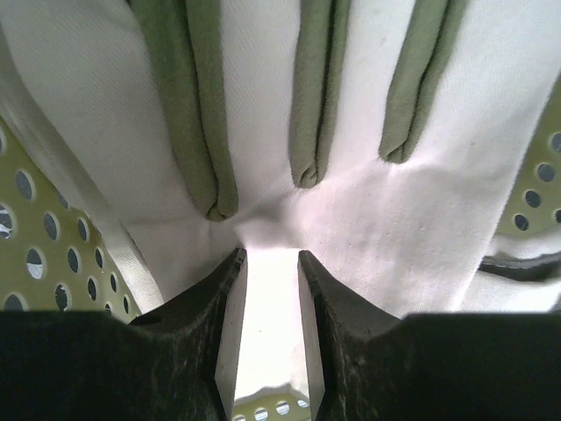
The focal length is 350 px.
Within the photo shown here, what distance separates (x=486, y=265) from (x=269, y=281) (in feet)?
0.316

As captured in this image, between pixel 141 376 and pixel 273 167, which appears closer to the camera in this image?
pixel 141 376

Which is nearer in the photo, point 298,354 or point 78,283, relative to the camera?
point 78,283

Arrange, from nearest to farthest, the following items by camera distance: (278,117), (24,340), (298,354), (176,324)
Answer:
(24,340)
(176,324)
(278,117)
(298,354)

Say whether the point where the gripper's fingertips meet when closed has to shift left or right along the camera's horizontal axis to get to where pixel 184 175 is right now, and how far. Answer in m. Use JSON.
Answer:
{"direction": "left", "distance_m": 0.026}

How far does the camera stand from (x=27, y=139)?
3.52 inches

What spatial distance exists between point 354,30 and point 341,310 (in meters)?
0.066

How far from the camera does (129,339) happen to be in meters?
0.040

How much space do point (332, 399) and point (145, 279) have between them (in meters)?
0.093

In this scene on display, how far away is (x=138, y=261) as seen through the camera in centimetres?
12.8

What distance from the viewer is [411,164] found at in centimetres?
11.9

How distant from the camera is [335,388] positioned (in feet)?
0.208

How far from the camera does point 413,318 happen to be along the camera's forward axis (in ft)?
0.112

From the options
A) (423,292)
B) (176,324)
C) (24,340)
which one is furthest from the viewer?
(423,292)

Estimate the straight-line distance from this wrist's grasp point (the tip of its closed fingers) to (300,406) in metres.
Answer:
0.126

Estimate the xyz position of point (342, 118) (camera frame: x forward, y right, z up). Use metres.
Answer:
(0.099, 0.020, 0.027)

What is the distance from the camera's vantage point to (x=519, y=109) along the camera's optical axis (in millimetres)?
103

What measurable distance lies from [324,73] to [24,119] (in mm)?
77

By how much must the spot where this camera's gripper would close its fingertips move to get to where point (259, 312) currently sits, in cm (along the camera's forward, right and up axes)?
(0.9, -0.6, -2.7)

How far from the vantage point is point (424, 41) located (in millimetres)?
86

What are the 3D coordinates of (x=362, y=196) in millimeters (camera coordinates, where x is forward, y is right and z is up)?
(127, 33, 6)

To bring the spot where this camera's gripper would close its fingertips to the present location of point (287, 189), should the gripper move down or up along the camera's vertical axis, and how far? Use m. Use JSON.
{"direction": "up", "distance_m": 0.027}

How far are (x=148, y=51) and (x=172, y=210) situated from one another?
0.157 feet

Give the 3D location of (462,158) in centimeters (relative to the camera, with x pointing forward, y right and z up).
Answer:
(11.8, 6.5, 1.9)

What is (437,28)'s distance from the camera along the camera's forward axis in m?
0.084
